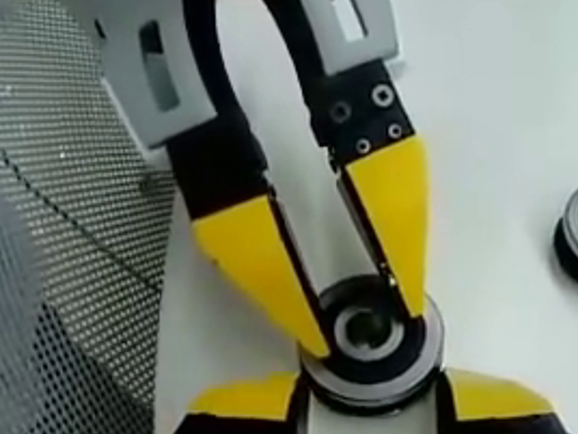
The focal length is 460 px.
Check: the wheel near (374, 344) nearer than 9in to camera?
yes
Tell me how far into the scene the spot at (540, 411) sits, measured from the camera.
3.2in
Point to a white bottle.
not in the image
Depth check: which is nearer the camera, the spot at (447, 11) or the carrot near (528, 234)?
no carrot in this image
